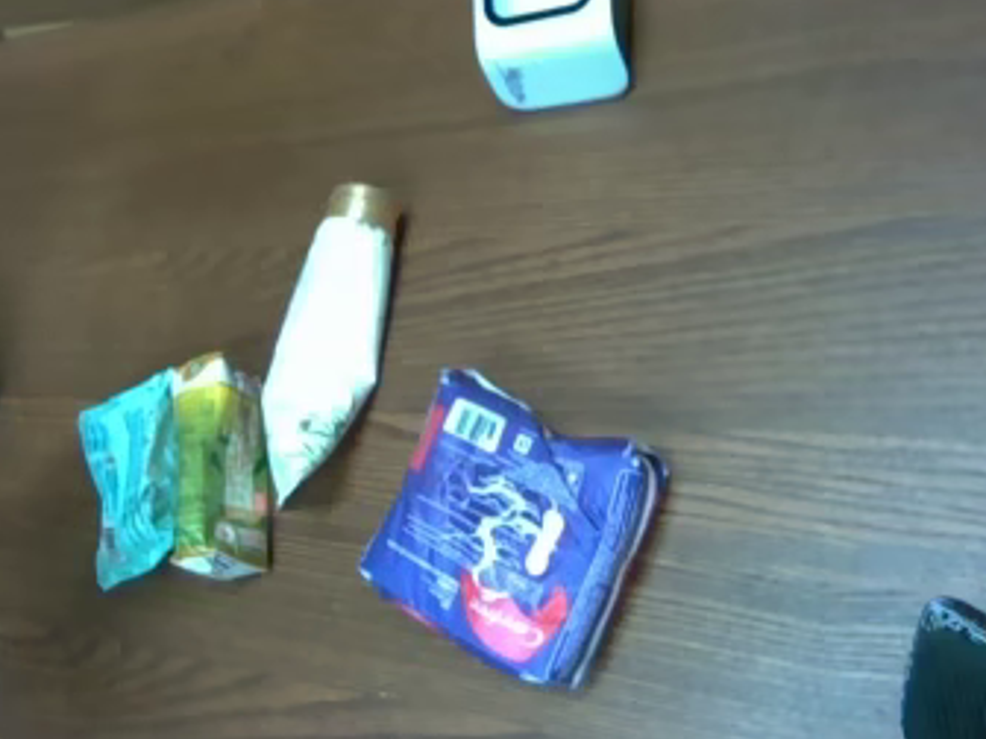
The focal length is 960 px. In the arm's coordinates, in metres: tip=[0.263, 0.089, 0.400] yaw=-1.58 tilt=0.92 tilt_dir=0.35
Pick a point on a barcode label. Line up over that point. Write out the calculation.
Barcode label: at (470, 423)
Spot straight below the gripper: (823, 700)
Gap right in the image ≈ -0.150 m
Gap up in the image ≈ 0.136 m
Image right, in the arm's axes = (cos(yaw), sin(yaw)) = (cos(-1.58), sin(-1.58)) = (-0.009, -1.000)
Image up, in the arm's axes = (-sin(yaw), cos(yaw)) = (1.000, -0.009)
Move = gap right * image right + gap up * image up = -0.150 * (-0.009, -1.000) + 0.136 * (1.000, -0.009) = (0.137, 0.149) m
Goal = tip + move = (0.263, 0.089) + (0.137, 0.149) = (0.400, 0.238) m
Length of the move = sqrt(0.137^2 + 0.149^2) = 0.202 m
Already lined up (within 0.02 m)? 0.202 >= 0.02, so no
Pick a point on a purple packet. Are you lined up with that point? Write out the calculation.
Purple packet: at (503, 549)
Spot straight below the gripper: (823, 700)
Gap right in the image ≈ -0.132 m
Gap up in the image ≈ 0.068 m
Image right, in the arm's axes = (cos(yaw), sin(yaw)) = (cos(-1.58), sin(-1.58)) = (-0.009, -1.000)
Image up, in the arm's axes = (-sin(yaw), cos(yaw)) = (1.000, -0.009)
Move = gap right * image right + gap up * image up = -0.132 * (-0.009, -1.000) + 0.068 * (1.000, -0.009) = (0.069, 0.131) m
Goal = tip + move = (0.263, 0.089) + (0.069, 0.131) = (0.332, 0.220) m
Length of the move = sqrt(0.069^2 + 0.131^2) = 0.148 m
Lined up (within 0.02 m)? 0.148 >= 0.02, so no
